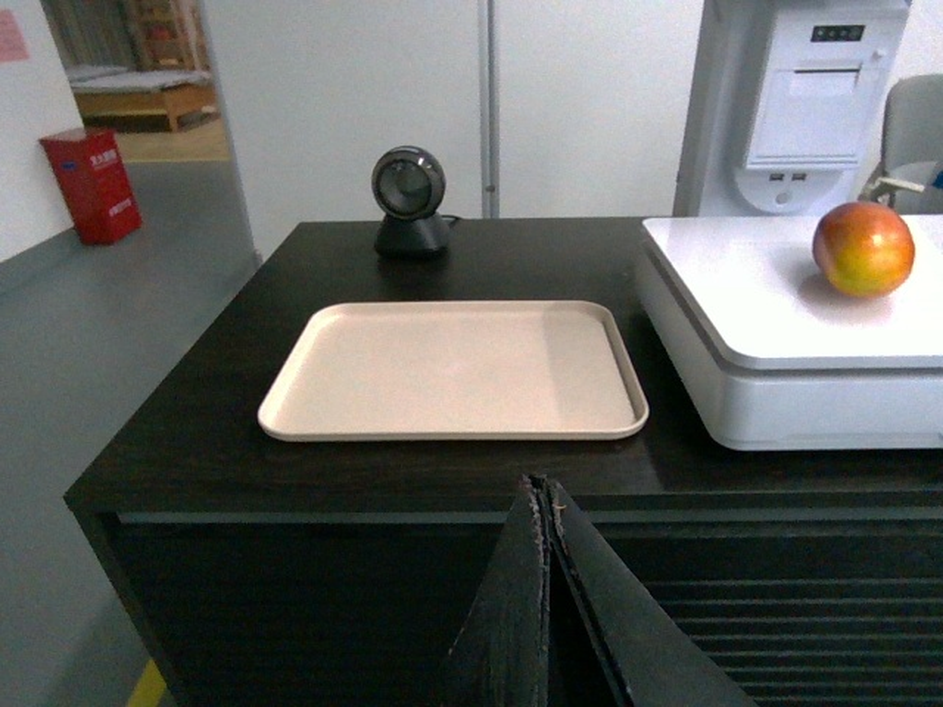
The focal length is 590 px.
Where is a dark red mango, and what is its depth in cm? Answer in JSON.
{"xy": [861, 248], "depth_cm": 41.3}
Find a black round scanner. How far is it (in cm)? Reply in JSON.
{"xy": [407, 198], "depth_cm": 73.7}
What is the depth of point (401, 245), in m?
0.752
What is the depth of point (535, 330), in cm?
58.6
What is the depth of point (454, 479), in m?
0.412
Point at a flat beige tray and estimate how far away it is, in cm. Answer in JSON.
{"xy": [454, 367], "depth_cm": 53.7}
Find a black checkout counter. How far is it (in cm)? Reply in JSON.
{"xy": [295, 264], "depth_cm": 75.0}
